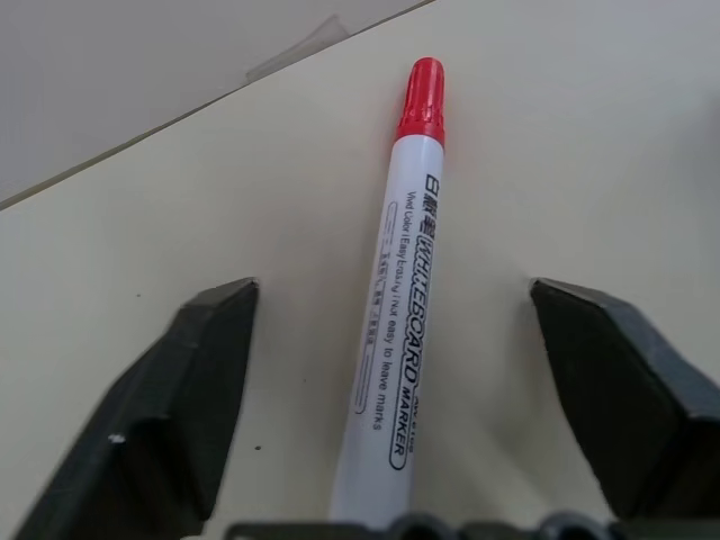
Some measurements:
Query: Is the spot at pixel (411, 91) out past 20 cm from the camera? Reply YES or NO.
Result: NO
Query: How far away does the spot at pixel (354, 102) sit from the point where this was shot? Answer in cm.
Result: roughly 13.0 cm
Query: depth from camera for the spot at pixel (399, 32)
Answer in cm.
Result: roughly 14.4 cm
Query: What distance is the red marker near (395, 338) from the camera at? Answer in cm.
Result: roughly 9.0 cm
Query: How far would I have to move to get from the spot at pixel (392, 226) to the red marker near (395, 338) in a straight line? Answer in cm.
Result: roughly 2.7 cm
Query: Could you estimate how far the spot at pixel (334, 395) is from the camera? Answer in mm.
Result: roughly 95 mm
